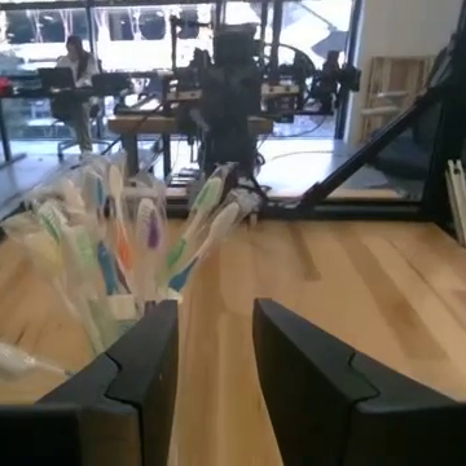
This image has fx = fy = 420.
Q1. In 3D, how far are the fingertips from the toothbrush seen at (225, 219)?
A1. The distance separating the toothbrush seen at (225, 219) from the fingertips is 237 millimetres.

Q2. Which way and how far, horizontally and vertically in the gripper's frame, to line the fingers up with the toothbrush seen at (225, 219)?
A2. The sideways and vertical offset from the gripper's axis to the toothbrush seen at (225, 219) is 25 millimetres to the right and 48 millimetres down.

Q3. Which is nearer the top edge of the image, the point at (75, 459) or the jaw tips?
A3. The jaw tips are nearer the top of the image than the point at (75, 459).

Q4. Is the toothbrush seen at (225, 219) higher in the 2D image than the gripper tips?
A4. Yes.

